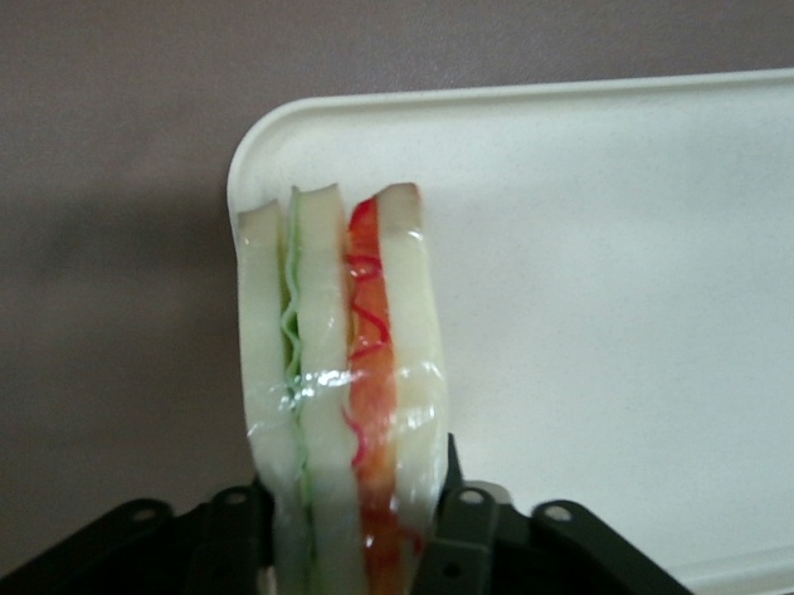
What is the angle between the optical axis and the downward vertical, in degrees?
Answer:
17
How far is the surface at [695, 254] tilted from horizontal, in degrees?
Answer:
0
